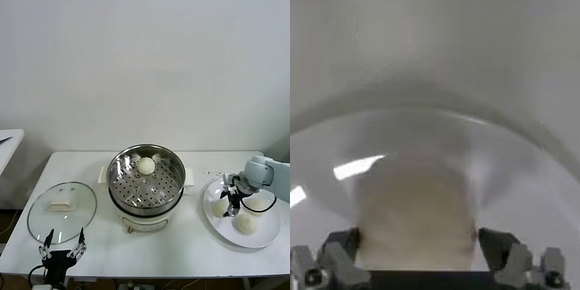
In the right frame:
Range to the plate @ 550,206?
A. 26.2 centimeters
B. 38.1 centimeters
A
State how much farther from the camera the spot at 506,53 is than the spot at 351,201.
A. 4.3 centimeters
B. 7.5 centimeters
A
Calculate the distance from the spot at 474,181 to the plate @ 550,206.
A. 5.8 centimeters
B. 2.8 centimeters
C. 0.6 centimeters
D. 1.3 centimeters
A
The spot at 460,237 is how far from the camera?
A. 52.1 centimeters
B. 24.8 centimeters
C. 17.1 centimeters
D. 36.0 centimeters
B
What's the depth to the spot at 531,179?
A. 5.9 centimeters
B. 12.3 centimeters
C. 54.0 centimeters
D. 25.8 centimeters
D
does the spot at 450,105 sit further than 15 centimeters away from the lens
A. Yes
B. No
A
Is the spot at 371,54 more distant from the camera than 10 centimeters?
A. Yes
B. No
A
